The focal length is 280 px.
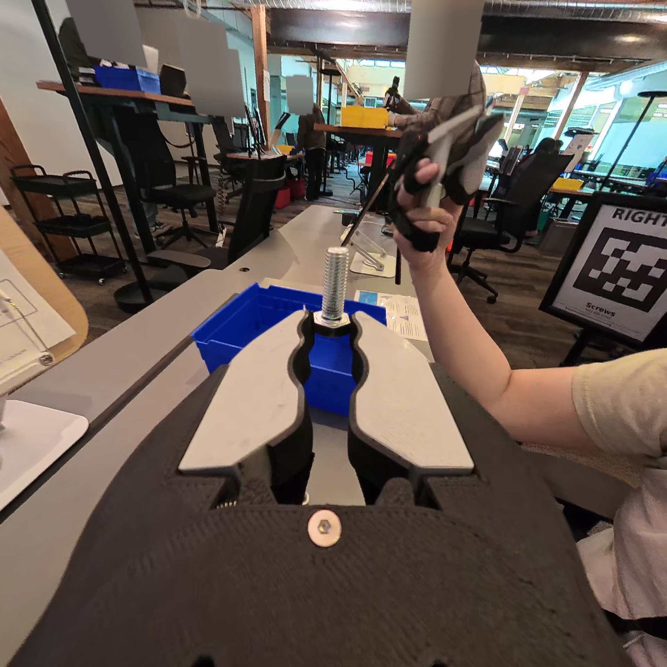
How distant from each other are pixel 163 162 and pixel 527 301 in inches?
137.66

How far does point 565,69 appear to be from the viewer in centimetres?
493.0

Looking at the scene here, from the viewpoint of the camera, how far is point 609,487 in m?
0.504

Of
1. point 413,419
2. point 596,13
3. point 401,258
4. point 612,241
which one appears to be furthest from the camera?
point 596,13

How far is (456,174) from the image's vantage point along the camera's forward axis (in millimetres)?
334

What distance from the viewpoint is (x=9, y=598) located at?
0.255m

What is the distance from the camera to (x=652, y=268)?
1.947 feet

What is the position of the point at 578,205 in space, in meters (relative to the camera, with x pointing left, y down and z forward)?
(-3.853, -2.018, 4.400)

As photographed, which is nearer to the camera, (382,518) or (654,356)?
(382,518)

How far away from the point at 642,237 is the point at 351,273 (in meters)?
0.723

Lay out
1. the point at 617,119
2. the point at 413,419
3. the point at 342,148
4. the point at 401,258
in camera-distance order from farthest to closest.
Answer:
the point at 617,119
the point at 342,148
the point at 401,258
the point at 413,419

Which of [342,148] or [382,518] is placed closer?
[382,518]

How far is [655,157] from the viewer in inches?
176.51

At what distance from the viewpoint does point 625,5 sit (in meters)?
3.733

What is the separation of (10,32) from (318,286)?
17.986 feet

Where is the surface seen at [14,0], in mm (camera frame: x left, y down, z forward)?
(3664, -3820, 3214)

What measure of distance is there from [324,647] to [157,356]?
596 millimetres

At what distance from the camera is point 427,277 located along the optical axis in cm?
39.5

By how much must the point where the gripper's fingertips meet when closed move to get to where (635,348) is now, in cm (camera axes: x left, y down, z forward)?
(-70.7, 4.4, 51.1)

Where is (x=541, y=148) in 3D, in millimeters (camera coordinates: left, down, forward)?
(-2307, -2060, 3110)

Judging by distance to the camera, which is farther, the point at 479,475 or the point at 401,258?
the point at 401,258

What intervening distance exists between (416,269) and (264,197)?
3.535 feet

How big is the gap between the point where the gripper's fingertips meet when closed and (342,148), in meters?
2.172

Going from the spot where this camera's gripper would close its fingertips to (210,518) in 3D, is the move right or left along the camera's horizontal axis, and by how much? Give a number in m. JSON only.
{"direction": "left", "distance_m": 0.022}

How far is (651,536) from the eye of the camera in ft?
0.953

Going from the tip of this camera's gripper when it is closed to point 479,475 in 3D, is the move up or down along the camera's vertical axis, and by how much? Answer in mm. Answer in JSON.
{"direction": "down", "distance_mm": 40}

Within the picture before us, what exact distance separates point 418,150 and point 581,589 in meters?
0.376
